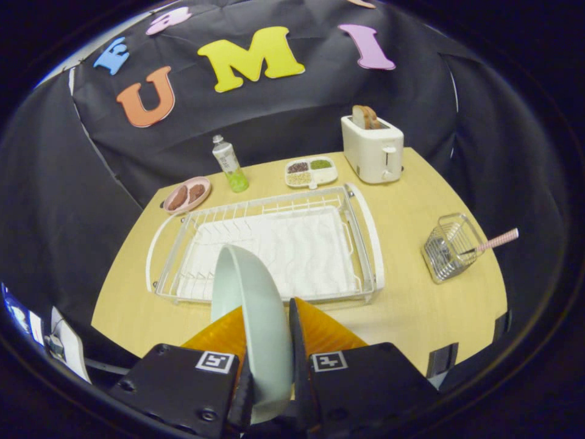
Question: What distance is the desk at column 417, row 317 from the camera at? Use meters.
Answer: approx. 0.241 meters

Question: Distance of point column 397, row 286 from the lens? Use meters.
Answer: approx. 0.300 meters

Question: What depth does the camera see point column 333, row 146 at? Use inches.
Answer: approx. 30.9 inches

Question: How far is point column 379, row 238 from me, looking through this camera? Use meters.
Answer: approx. 0.393 meters

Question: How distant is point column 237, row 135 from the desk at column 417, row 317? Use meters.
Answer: approx. 0.888 meters

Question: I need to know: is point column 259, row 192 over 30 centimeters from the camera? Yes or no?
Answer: yes

